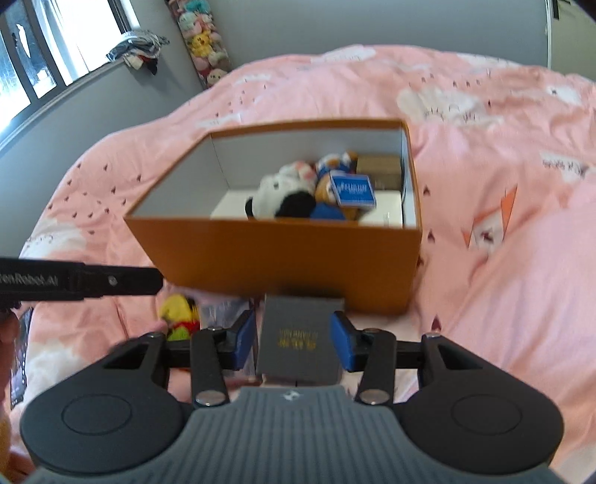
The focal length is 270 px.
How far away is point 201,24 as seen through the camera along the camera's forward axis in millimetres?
1421

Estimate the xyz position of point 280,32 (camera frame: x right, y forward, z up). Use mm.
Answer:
(-98, 1531, 1531)

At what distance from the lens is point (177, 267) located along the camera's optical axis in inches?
11.79

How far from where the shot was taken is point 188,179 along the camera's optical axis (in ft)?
1.216

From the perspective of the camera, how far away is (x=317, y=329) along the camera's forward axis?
0.233 metres

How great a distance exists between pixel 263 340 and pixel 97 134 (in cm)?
158.3

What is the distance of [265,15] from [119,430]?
2195mm

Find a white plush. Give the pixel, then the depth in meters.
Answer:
(282, 190), 0.327 meters

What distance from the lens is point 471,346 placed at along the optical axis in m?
0.177

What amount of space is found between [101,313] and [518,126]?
2.514 ft

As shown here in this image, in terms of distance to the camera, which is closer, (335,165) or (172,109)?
(335,165)

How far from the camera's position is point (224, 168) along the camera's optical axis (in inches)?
17.45

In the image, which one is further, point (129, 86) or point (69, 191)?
point (129, 86)

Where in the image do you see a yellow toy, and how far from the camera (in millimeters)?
(178,309), 307 millimeters

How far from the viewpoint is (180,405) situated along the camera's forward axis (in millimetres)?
52

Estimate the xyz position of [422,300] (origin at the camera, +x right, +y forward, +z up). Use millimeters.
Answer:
(120, 241, -48)

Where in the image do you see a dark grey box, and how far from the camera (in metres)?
(298, 342), 0.233 metres

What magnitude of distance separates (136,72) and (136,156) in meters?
1.375

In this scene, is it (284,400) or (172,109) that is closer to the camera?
(284,400)

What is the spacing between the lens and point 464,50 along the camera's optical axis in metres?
1.190

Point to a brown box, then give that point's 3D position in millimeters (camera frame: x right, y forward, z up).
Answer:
[379, 167], at (109, 334, 104)

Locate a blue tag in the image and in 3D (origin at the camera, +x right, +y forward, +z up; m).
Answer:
(352, 190), at (0.067, 0.311, 0.068)

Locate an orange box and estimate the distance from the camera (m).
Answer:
(282, 253), 0.227 m
